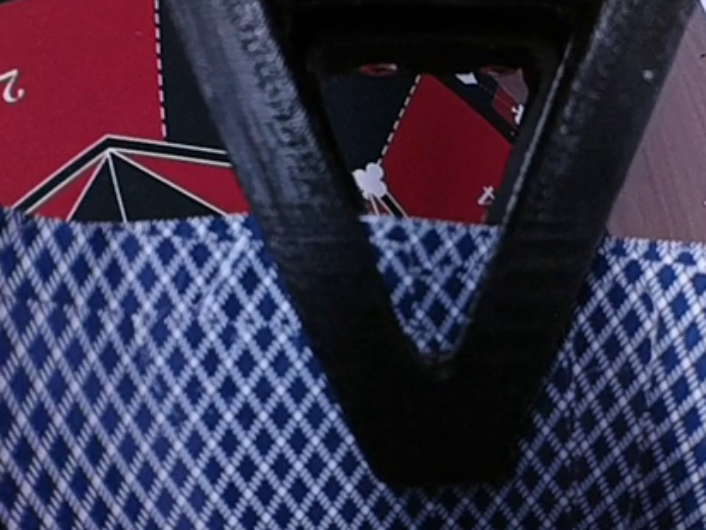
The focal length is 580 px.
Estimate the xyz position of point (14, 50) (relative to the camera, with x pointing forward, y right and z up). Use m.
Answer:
(0.199, -0.140, 0.085)

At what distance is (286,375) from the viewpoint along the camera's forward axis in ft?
0.231

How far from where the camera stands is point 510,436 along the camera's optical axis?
6.9 centimetres

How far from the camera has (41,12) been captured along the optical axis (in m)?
0.206

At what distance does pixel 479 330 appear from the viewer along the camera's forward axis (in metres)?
0.066

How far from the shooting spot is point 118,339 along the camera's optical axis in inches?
2.58

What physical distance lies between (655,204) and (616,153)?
0.324 meters

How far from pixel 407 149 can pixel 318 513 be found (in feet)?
0.695

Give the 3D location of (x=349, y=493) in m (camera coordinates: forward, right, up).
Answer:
(0.072, -0.001, -0.030)

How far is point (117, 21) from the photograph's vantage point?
0.719 feet

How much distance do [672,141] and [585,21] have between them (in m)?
0.367

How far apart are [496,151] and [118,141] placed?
0.592 feet

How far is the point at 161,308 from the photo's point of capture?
6.8cm

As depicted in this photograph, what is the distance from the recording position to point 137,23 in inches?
8.78

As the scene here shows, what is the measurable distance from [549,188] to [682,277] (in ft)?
0.063

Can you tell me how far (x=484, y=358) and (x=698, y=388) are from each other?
0.084ft

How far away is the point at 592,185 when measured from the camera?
60mm

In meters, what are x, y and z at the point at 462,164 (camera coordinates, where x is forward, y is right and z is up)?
(0.274, 0.052, 0.048)
